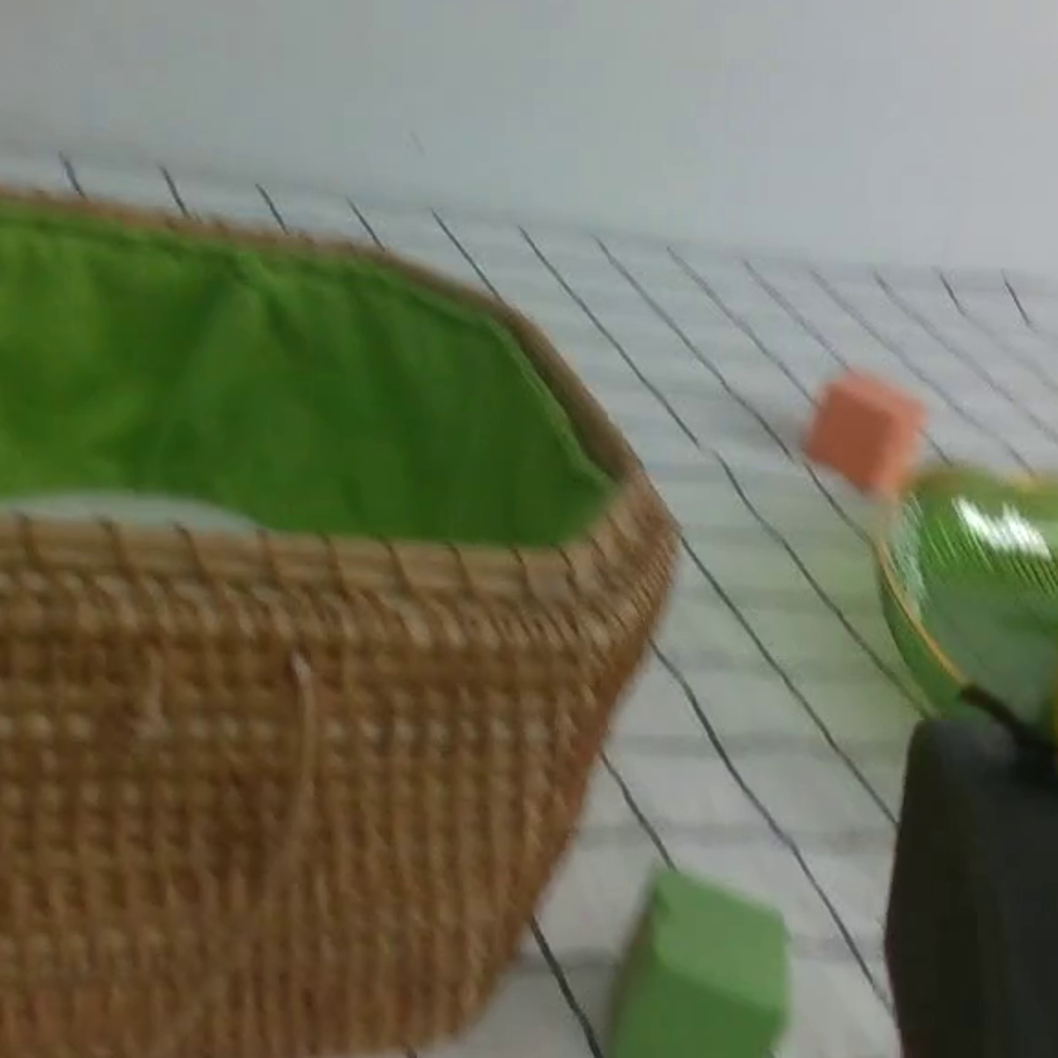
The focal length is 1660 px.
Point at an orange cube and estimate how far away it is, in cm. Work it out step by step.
Pixel: (864, 439)
Edge pixels: (816, 406), (915, 456)
Span in pixels = √((915 − 816)² + (456 − 406)²) = 111 px
True span ≈ 4.6 cm
Depth = focal length × true span / span in pixels = 1660 × 4.6 / 111 = 68.8 cm
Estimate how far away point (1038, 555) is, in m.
0.677
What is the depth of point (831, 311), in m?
0.923
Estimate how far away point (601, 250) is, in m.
0.902
